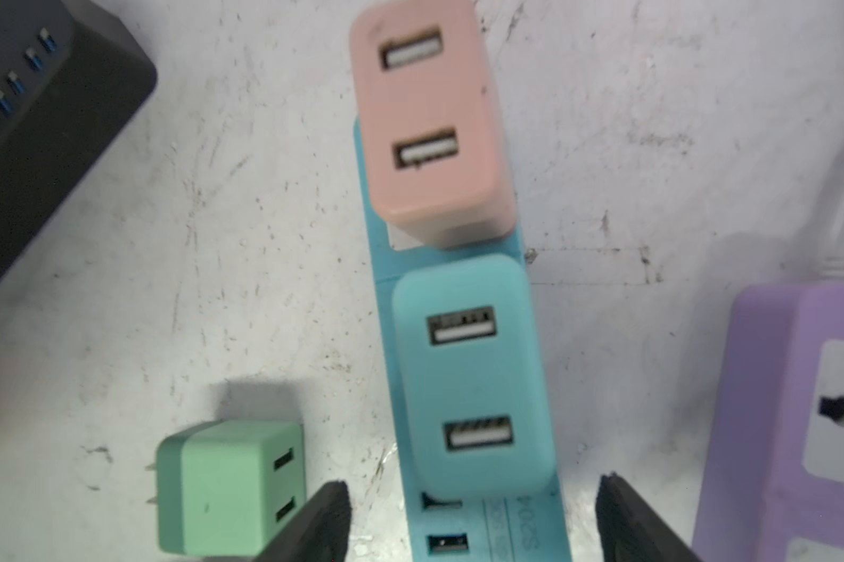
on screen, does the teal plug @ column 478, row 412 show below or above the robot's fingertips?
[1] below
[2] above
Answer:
[2] above
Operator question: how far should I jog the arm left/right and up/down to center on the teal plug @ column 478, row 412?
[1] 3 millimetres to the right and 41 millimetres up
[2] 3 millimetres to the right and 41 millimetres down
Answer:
[1] 3 millimetres to the right and 41 millimetres up
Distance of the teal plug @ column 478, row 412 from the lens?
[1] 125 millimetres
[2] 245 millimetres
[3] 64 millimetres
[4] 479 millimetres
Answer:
[3] 64 millimetres
